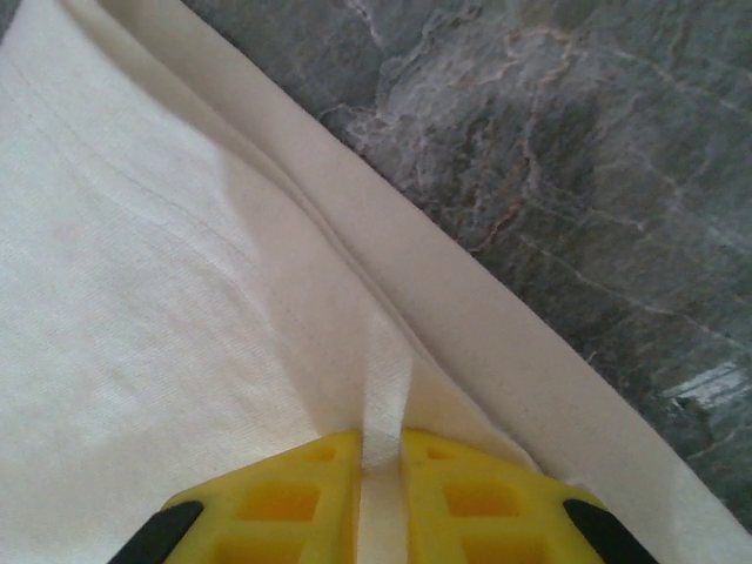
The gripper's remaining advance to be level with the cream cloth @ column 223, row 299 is 0.5 inches.
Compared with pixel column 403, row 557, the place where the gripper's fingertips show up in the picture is higher.
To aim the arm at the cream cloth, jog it 1.2 inches to the left and 1.1 inches up.
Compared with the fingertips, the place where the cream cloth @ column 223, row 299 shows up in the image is higher.
